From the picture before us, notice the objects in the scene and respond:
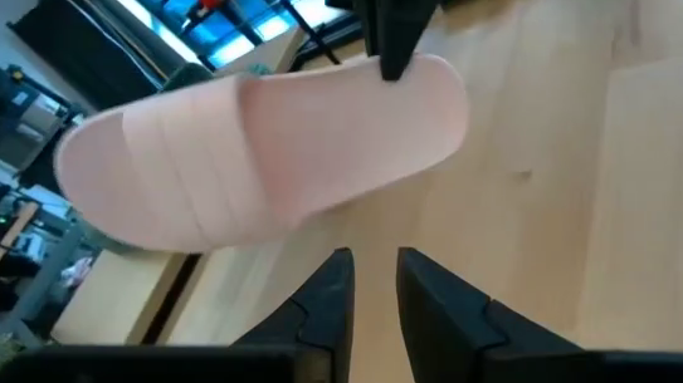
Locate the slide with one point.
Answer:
(262,158)

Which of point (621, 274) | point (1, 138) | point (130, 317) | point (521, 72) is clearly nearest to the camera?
point (621, 274)

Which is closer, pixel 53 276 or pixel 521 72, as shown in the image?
pixel 521 72

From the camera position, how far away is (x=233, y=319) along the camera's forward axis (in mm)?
472

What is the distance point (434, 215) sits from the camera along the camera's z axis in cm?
37.5

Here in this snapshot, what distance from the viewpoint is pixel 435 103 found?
25.8cm

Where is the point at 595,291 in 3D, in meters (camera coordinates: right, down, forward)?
(0.159, 0.063, 0.258)

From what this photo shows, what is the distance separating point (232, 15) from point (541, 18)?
2997mm

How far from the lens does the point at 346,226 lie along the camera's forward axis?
0.443m

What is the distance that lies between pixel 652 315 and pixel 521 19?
1.134 feet

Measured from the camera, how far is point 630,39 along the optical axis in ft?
1.152

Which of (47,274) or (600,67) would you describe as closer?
(600,67)

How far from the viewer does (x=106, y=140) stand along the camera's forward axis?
1.044ft

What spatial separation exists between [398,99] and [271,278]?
293 millimetres

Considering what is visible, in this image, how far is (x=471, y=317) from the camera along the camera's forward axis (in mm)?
69

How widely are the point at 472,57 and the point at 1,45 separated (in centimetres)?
448.5

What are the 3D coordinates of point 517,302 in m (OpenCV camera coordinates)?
(0.122, 0.077, 0.284)

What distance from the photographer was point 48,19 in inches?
143.56
